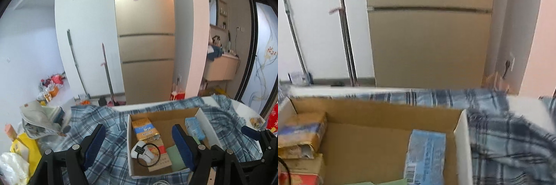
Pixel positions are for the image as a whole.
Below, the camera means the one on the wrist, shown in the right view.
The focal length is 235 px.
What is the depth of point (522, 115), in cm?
34.4
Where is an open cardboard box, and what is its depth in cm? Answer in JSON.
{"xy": [465, 172], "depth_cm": 22.6}
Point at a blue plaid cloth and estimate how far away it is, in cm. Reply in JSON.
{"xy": [526, 156], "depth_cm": 25.8}
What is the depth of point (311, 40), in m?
1.51
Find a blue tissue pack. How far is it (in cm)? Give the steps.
Position in the image: (425, 164)
Opposite edges: (405, 165), (444, 167)
Size in pixels = √((444 − 405)² + (167 − 165)²) = 39 px
Physical size ≈ 4.0 cm
Depth = focal length × physical size / size in pixels = 235 × 4.0 / 39 = 24.1 cm
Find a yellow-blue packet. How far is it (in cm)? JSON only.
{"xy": [301, 134], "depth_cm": 25.2}
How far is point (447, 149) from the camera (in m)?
0.29
